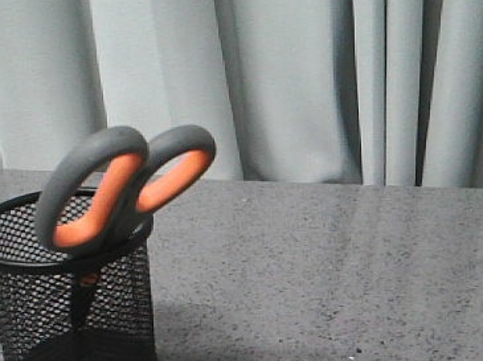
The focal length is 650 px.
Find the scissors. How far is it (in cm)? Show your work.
Location: (126, 199)
Edges: (41, 244), (180, 126)
Apparent span = √((180 − 41)² + (244 − 126)²) = 182 px
Actual span ≈ 7.3 cm
Distance = focal length × actual span ÷ apparent span = 650 × 7.3 ÷ 182 = 26.1 cm
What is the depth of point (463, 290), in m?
0.430
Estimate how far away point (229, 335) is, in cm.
39.4
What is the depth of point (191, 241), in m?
0.505
